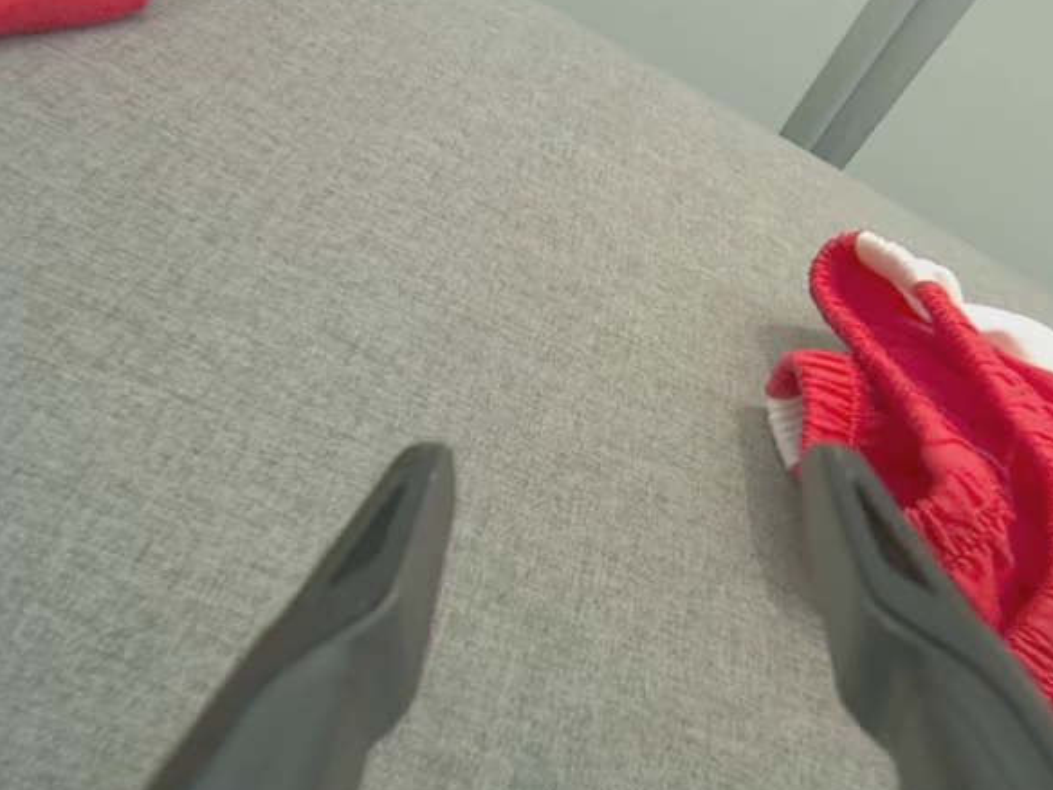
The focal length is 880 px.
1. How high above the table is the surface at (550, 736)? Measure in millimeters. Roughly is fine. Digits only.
0
